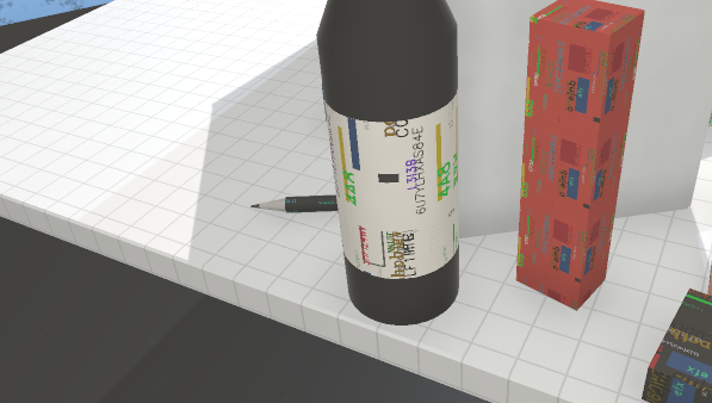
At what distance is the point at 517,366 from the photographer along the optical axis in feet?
1.365

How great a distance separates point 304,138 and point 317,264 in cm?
18.0

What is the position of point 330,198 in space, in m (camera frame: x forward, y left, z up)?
(0.548, 0.020, 0.002)

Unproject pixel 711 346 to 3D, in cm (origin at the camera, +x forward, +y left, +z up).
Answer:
(38.1, -19.2, -7.8)

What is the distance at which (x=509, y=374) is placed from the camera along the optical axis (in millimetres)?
412

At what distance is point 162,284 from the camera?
6.055ft

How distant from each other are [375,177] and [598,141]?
12.1 cm

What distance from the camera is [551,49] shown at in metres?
0.364

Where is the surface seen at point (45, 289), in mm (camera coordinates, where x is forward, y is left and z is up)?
(1871, 828, -233)

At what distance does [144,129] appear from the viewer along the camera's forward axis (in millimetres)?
693

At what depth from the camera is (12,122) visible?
2.399ft

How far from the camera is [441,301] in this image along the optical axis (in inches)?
17.67

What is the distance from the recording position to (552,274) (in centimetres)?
44.5

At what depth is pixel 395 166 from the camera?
378mm
